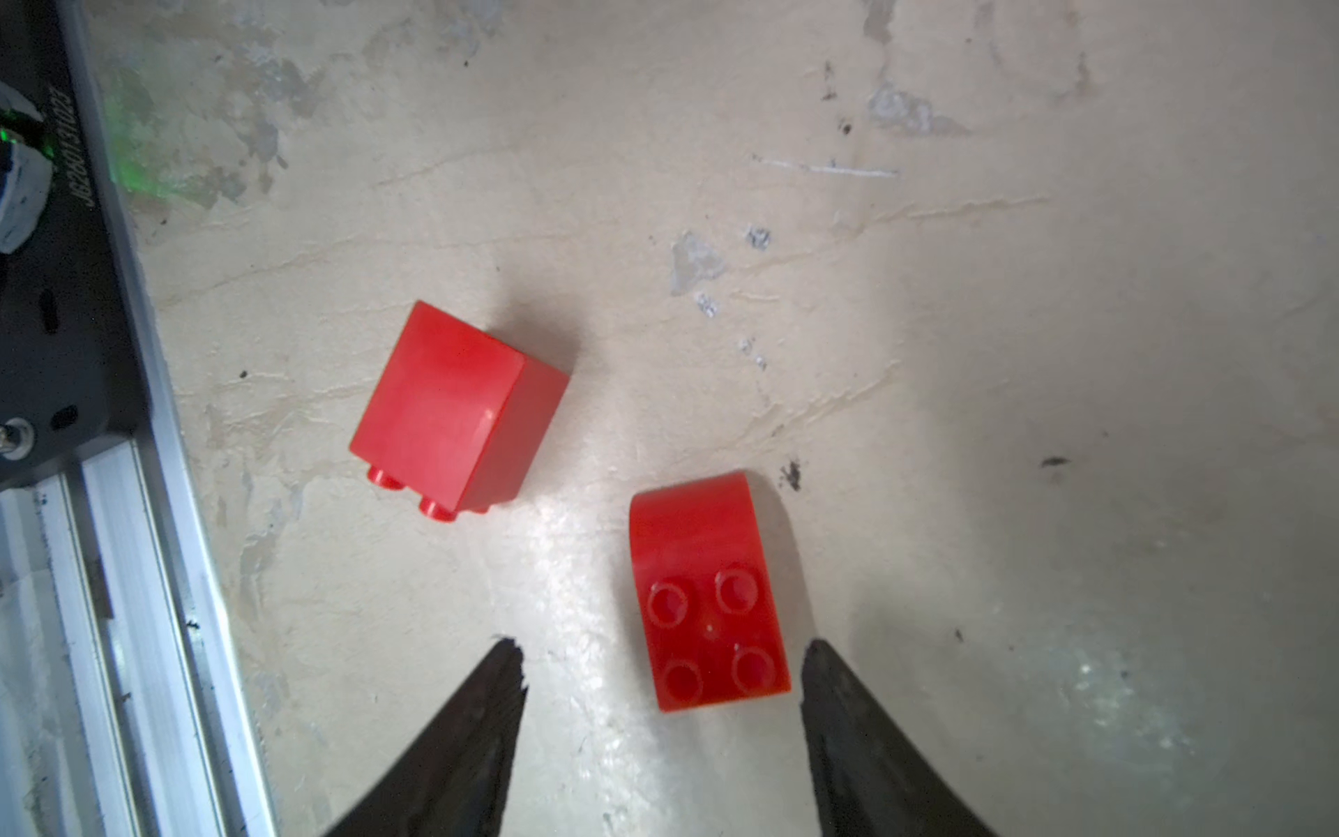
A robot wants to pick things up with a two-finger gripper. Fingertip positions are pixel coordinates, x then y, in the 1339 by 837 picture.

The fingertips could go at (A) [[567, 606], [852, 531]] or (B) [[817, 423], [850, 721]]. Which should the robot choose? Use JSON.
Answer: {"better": "A", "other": "misses"}

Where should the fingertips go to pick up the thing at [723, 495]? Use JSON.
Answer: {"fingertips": [[607, 598], [809, 555]]}

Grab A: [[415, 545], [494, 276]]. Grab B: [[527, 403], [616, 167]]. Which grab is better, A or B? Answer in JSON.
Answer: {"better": "A", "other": "finger_hits_object"}

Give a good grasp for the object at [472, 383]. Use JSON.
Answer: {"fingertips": [[434, 538], [539, 308]]}

